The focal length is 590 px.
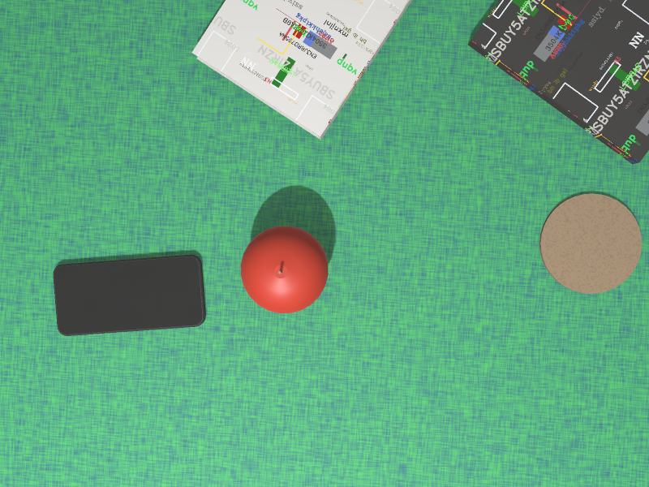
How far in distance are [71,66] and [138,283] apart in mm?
231

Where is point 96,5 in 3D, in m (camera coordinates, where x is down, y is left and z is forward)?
(-0.242, 0.231, 0.597)

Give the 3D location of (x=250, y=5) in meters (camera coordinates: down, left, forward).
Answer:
(-0.232, 0.072, 0.573)

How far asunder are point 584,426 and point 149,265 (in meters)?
0.465

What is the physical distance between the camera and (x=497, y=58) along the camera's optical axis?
22.59 inches

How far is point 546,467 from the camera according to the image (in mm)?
592

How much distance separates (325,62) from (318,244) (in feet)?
0.586

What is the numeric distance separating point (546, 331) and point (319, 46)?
36.1cm

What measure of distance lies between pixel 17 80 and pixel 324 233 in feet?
1.148

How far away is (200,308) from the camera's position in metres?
0.590

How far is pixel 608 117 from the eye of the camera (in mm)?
572

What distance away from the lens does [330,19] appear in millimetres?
571

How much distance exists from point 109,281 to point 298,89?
26.8 cm

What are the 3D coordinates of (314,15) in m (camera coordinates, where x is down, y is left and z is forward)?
(-0.222, 0.010, 0.572)

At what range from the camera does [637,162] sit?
57.5 centimetres

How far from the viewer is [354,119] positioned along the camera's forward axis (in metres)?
0.592

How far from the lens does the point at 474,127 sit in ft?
1.934

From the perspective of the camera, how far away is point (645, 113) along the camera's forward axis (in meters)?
0.571
